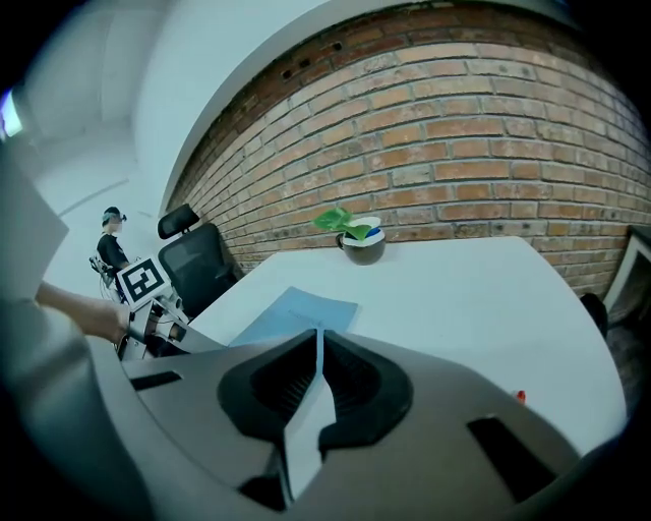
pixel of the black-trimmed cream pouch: No black-trimmed cream pouch visible
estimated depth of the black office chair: 910 mm
